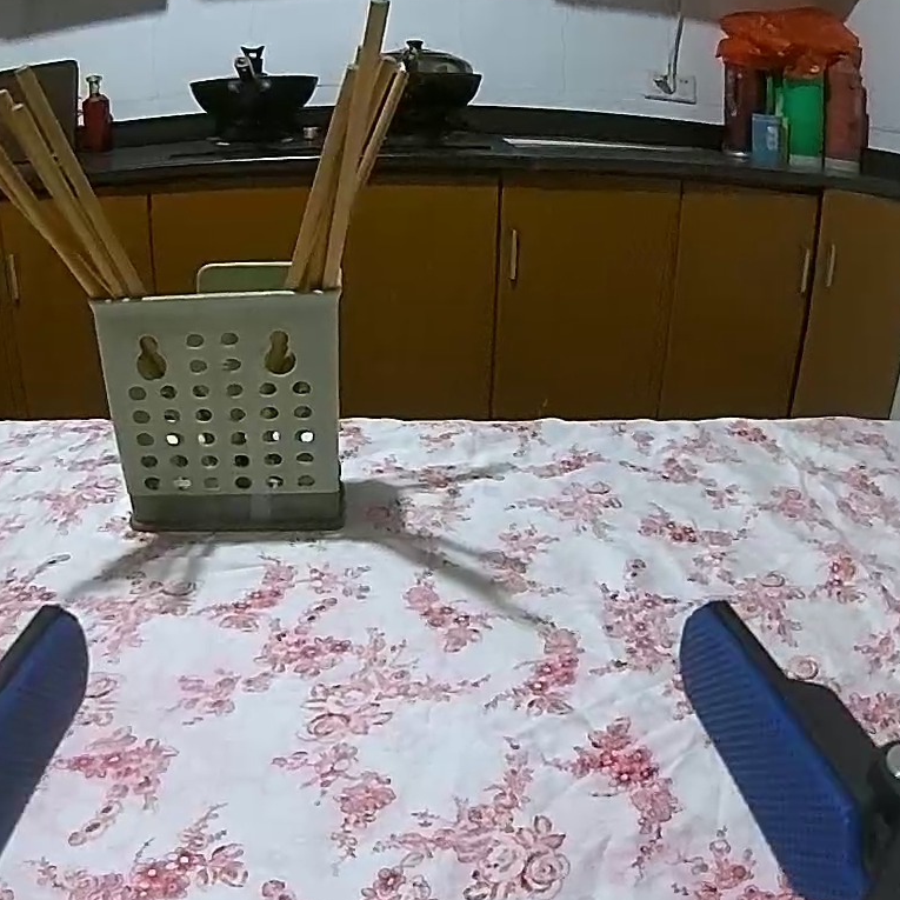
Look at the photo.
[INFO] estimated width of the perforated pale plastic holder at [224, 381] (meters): 0.128
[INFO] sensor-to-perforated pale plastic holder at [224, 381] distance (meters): 0.378
